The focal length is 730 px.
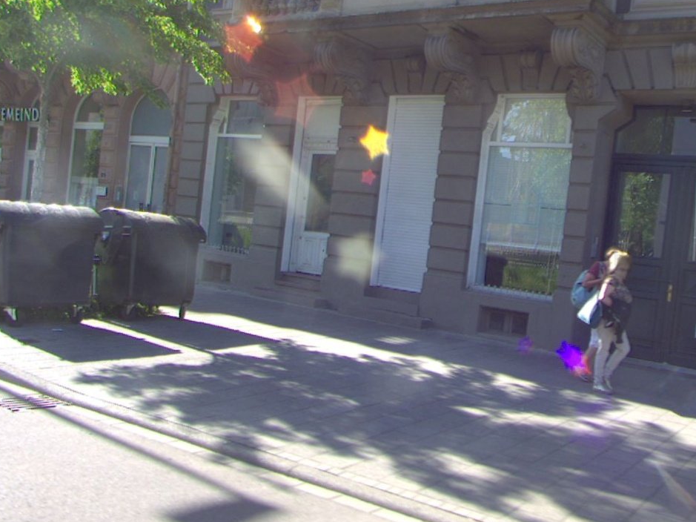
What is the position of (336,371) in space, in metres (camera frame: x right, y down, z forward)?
(-0.12, 1.17, 8.13)

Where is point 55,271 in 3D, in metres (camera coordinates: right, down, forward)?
(-3.49, 0.13, 9.38)

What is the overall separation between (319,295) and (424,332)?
2800mm

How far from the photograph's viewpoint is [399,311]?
41.2ft

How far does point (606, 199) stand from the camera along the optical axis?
11063 millimetres

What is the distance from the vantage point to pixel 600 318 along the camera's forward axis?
7952 mm

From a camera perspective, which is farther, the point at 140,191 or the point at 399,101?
the point at 140,191

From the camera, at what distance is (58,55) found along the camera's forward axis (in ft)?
36.5

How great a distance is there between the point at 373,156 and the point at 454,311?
3.14m

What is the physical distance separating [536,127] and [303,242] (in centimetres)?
530

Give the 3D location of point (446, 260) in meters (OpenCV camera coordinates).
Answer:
(1.66, 0.00, 12.10)

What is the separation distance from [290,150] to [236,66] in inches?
70.1

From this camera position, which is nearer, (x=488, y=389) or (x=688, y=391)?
(x=488, y=389)

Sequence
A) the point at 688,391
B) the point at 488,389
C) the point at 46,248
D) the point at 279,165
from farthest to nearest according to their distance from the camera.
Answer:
the point at 279,165
the point at 46,248
the point at 688,391
the point at 488,389

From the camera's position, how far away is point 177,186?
16542mm

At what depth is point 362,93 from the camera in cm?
1306

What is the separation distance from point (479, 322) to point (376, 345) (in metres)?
2.33

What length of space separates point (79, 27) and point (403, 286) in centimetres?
631

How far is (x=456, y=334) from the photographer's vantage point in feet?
38.1

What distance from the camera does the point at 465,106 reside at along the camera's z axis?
39.2ft

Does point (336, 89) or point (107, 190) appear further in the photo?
point (107, 190)

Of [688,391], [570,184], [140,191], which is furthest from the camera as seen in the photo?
[140,191]

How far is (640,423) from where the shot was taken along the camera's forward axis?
6.82 m
